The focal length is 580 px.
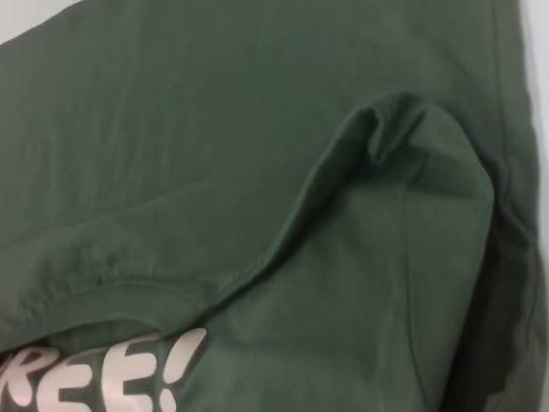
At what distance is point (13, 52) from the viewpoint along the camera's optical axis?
0.580m

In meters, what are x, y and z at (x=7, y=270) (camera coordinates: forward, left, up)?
(0.422, 0.192, -0.046)

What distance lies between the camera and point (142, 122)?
1.374 ft

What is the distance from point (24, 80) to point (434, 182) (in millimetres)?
418

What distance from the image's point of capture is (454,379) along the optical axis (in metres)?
0.239

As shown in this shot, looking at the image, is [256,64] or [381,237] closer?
[381,237]

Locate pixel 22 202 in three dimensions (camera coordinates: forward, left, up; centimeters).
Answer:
(45.6, 19.6, 0.3)

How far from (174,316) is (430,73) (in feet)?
0.626

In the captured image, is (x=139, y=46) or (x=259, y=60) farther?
(x=139, y=46)

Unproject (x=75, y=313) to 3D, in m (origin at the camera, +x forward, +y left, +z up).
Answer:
(0.370, 0.126, -0.068)

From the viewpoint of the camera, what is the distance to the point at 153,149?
399 mm

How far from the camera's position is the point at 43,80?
1.712ft

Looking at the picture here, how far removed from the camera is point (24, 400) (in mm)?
350

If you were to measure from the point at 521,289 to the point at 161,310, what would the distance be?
0.192m

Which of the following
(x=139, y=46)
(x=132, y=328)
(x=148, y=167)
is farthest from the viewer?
(x=139, y=46)

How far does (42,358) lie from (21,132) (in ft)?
0.731

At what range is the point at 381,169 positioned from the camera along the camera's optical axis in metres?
0.295

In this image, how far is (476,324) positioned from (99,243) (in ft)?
0.793

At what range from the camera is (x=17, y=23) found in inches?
23.78

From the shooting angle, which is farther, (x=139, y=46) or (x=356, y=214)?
(x=139, y=46)

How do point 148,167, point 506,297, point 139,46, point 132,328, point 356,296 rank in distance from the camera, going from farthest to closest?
point 139,46, point 148,167, point 132,328, point 356,296, point 506,297

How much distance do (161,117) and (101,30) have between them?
148mm

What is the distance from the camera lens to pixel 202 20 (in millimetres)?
434
